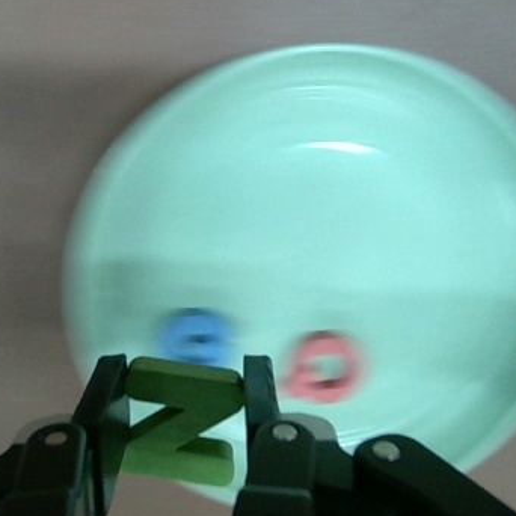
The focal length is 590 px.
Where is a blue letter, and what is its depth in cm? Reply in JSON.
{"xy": [195, 337], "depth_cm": 25.2}
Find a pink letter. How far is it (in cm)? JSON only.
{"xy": [320, 364], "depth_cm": 25.5}
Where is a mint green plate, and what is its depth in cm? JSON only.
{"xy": [370, 202], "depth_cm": 24.5}
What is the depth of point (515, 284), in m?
0.25
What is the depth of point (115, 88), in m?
0.24
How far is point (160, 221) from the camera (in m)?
0.24
